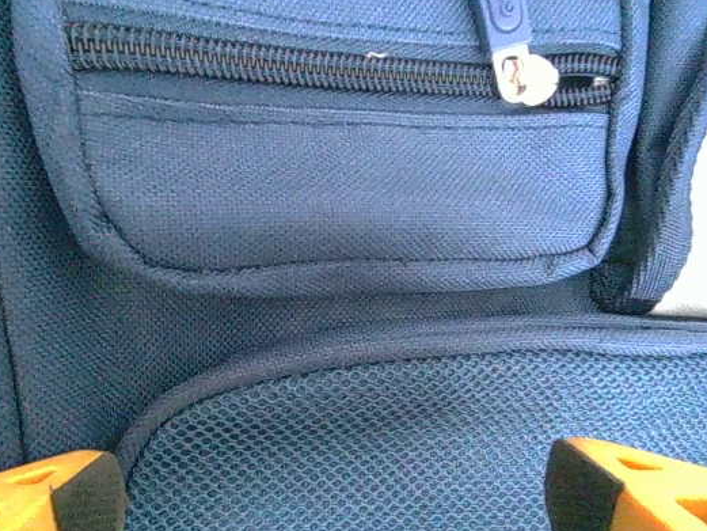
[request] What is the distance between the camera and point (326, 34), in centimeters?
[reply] 11.2 cm
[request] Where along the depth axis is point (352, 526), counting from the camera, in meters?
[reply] 0.115 m
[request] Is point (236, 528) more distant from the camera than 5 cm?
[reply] Yes
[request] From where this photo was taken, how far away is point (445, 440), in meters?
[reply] 0.119 m
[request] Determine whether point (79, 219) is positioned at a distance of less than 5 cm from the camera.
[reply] No
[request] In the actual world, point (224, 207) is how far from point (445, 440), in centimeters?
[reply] 7.1 cm
